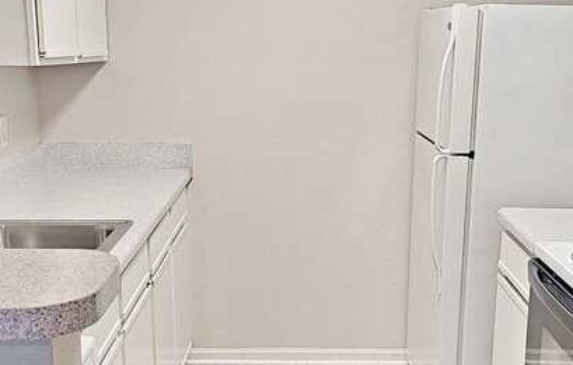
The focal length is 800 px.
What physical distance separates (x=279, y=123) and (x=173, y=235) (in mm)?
768

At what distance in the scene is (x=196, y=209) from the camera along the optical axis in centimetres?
364

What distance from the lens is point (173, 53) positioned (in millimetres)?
3539

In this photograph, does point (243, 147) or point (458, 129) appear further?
point (243, 147)

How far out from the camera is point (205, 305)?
371 centimetres

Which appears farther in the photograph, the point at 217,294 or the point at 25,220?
the point at 217,294

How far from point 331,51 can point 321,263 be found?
97 centimetres

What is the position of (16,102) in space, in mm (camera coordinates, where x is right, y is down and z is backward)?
(-1097, -323, -3294)

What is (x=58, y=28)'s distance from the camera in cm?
274

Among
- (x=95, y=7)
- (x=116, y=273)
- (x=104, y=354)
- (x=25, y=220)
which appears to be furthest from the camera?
(x=95, y=7)

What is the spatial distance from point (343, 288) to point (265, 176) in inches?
25.2

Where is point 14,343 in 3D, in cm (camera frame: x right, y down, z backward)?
(-39, 23, -114)

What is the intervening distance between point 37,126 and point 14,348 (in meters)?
2.56

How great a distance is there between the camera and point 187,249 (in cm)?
351

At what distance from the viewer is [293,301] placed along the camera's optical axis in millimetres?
3710

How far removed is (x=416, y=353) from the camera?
3393 mm

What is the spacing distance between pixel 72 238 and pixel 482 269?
143 centimetres

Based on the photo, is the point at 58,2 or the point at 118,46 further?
the point at 118,46

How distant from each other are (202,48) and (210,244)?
2.89 ft

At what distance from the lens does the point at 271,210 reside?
3.63 meters

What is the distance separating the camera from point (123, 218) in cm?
252

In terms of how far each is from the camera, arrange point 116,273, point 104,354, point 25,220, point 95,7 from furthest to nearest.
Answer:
point 95,7, point 25,220, point 104,354, point 116,273

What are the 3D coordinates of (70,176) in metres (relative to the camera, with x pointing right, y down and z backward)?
(-0.90, -0.02, -3.38)
